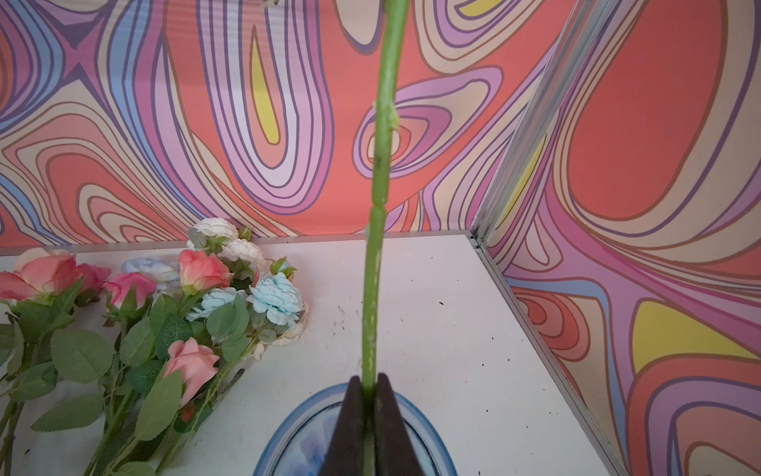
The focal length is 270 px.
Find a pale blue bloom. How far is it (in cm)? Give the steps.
Pixel: (276, 298)
Endpoints: (259, 281), (295, 321)
Size in the image = sqrt((295 - 259)^2 + (321 - 281)^2) = 54 px
Physical size ≈ 6.6 cm
Distance = focal length * physical size / size in the image = 270 * 6.6 / 54 = 33.0 cm
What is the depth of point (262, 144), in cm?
45.0
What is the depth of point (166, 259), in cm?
47.7
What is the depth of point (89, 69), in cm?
35.2
